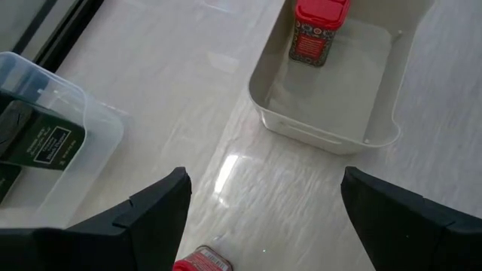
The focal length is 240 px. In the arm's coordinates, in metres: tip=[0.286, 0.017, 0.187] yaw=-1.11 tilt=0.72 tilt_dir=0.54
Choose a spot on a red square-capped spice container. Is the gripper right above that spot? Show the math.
Red square-capped spice container: at (320, 14)
Going straight down, the gripper lands at: (263, 212)
Gap right in the picture: about 0.058 m
Gap up in the picture: about 0.171 m
Picture right, in the arm's axes = (cos(yaw), sin(yaw)) = (cos(-1.11), sin(-1.11)) = (0.445, -0.896)
Picture up, in the arm's axes = (-sin(yaw), cos(yaw)) = (0.896, 0.445)
Move = gap right * picture right + gap up * picture up = 0.058 * (0.445, -0.896) + 0.171 * (0.896, 0.445) = (0.179, 0.024) m
New position = tip + move = (0.286, 0.017) + (0.179, 0.024) = (0.465, 0.041) m
Distance to move = sqrt(0.179^2 + 0.024^2) = 0.181 m
Lined up (within 0.02 m)? 0.181 >= 0.02, so no
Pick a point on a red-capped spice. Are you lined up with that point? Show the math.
Red-capped spice: at (205, 260)
Going straight down, the gripper lands at: (263, 212)
Gap right in the picture: about -0.056 m
Gap up in the picture: about -0.045 m
Picture right, in the arm's axes = (cos(yaw), sin(yaw)) = (cos(-1.11), sin(-1.11)) = (0.445, -0.896)
Picture up, in the arm's axes = (-sin(yaw), cos(yaw)) = (0.896, 0.445)
Move = gap right * picture right + gap up * picture up = -0.056 * (0.445, -0.896) + (-0.045) * (0.896, 0.445) = (-0.065, 0.030) m
New position = tip + move = (0.286, 0.017) + (-0.065, 0.030) = (0.221, 0.047) m
Distance to move = sqrt((-0.065)^2 + 0.030^2) = 0.072 m
Lined up (within 0.02 m)? 0.072 >= 0.02, so no
